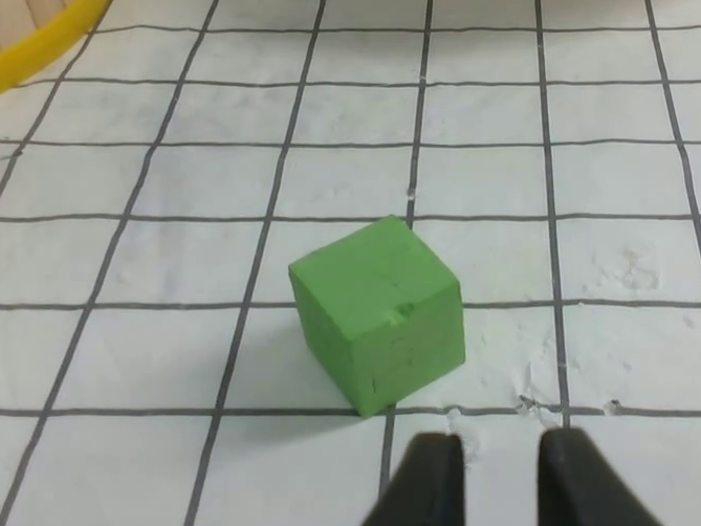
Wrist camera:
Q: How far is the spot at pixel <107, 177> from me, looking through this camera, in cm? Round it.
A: around 35 cm
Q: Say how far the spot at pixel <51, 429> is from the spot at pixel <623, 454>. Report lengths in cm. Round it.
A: around 16 cm
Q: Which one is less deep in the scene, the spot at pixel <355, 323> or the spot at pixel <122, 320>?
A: the spot at pixel <355, 323>
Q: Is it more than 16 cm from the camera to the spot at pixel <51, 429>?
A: yes
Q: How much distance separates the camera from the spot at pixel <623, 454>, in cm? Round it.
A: around 24 cm
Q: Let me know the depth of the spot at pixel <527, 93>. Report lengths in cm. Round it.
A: around 36 cm
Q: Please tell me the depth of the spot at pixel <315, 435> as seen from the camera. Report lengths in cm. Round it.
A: around 26 cm
